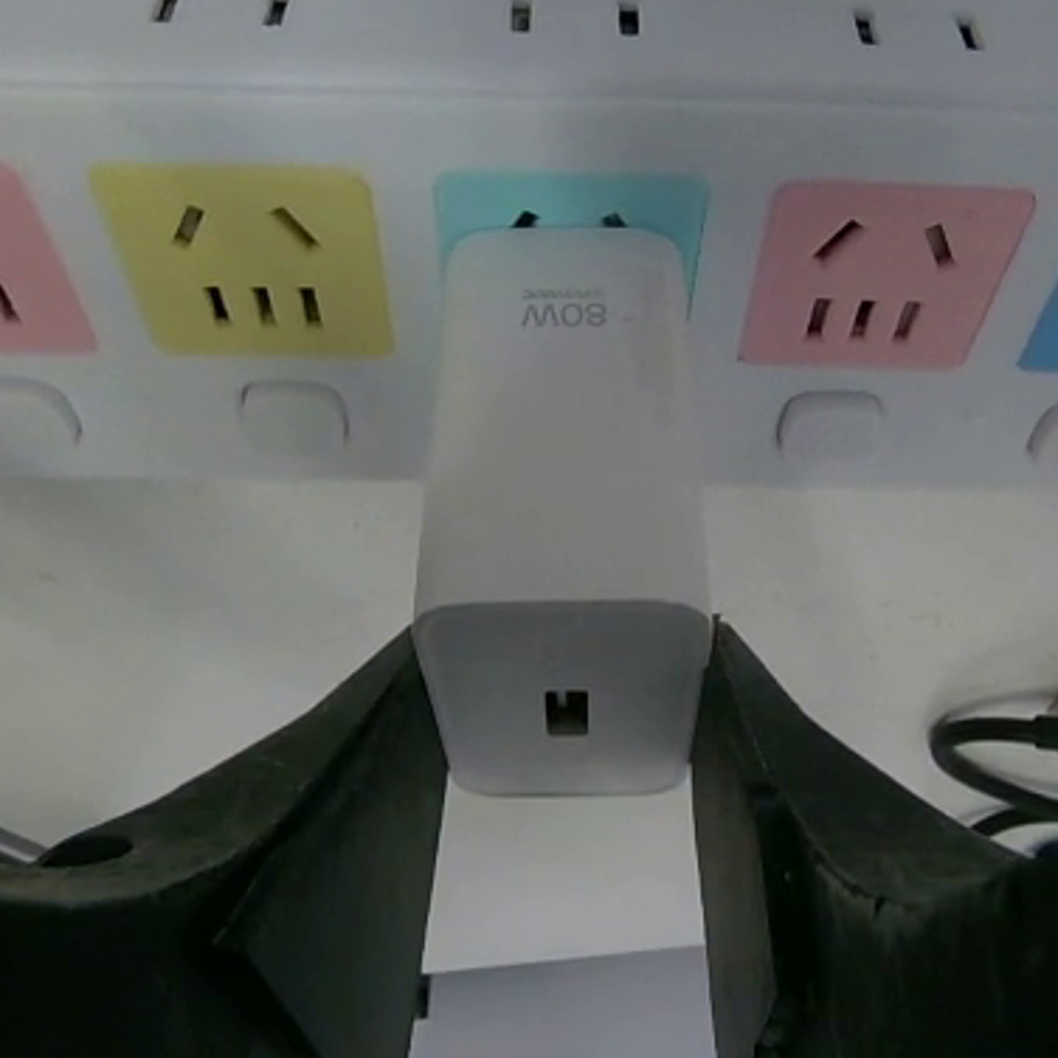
Asked to hand over the left-hand one of the two as seen in the picture, which would you give, the power strip at column 139, row 198 or the charger at column 564, row 569?
the power strip
Which way should the wrist shift in the image, left or right, to go from hovering above the charger at column 564, row 569 to hovering above the power strip at column 139, row 198?
left
Sorting by position in the frame with the highest in the image listed first, which of the power strip at column 139, row 198 or the charger at column 564, row 569 comes first?
the power strip
